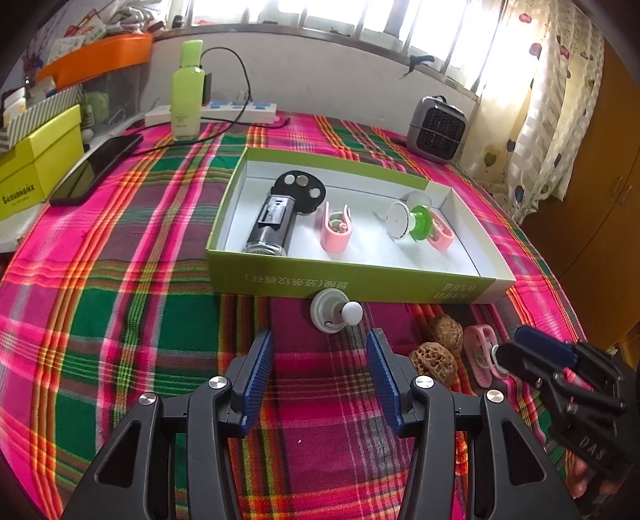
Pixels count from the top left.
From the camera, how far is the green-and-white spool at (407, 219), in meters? 0.192 meters
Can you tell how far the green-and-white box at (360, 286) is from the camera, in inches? 5.8 inches
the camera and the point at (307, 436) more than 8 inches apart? no
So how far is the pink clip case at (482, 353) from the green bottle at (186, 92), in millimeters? 429 millimeters
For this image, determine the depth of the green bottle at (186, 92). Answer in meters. 0.230 meters
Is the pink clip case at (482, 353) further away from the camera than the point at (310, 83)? no
